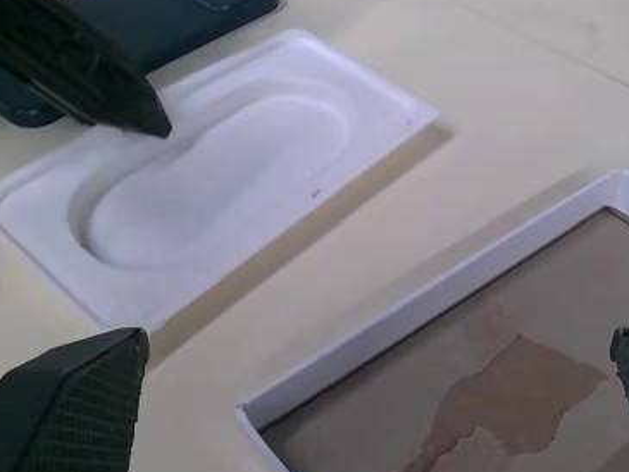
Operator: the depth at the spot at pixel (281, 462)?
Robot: About 183 mm.
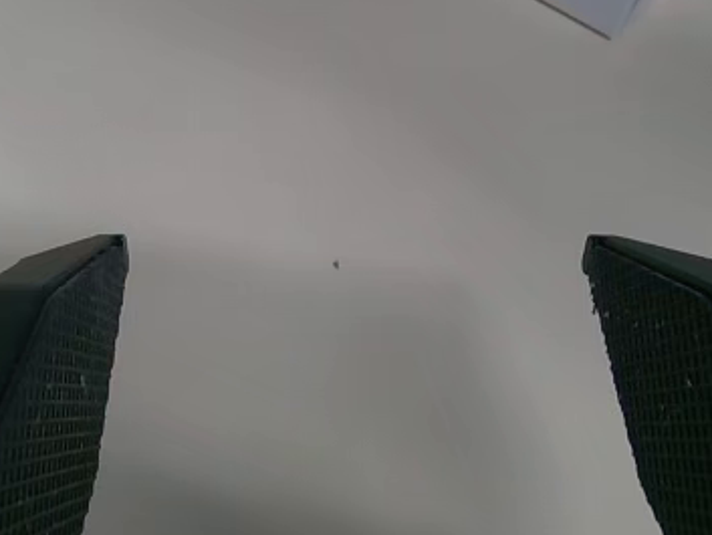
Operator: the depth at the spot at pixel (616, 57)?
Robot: About 189 mm.
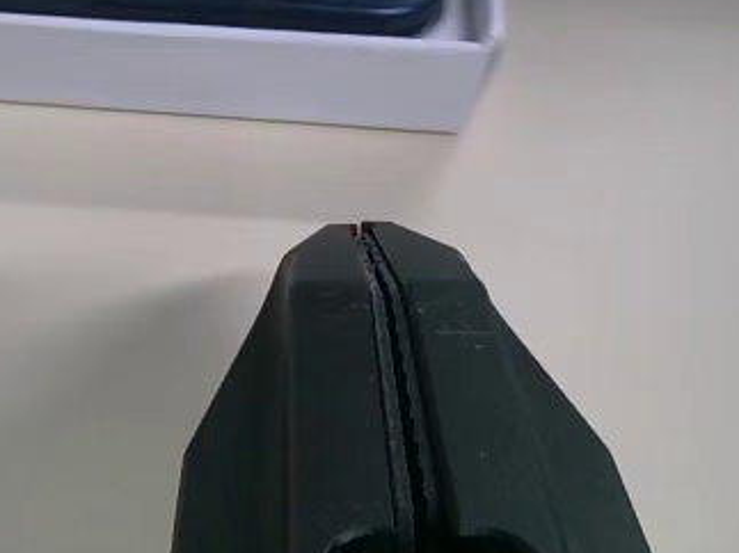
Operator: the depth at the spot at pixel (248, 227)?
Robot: About 134 mm.
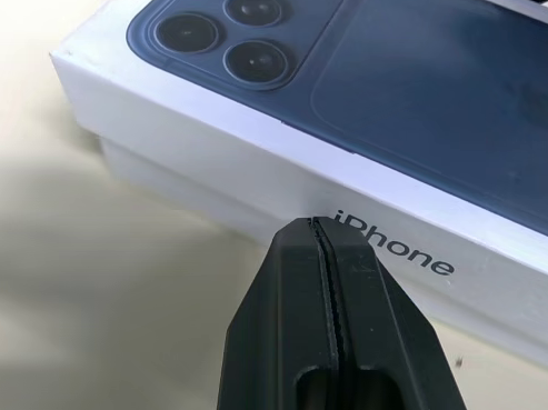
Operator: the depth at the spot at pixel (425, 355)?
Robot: About 61 mm.
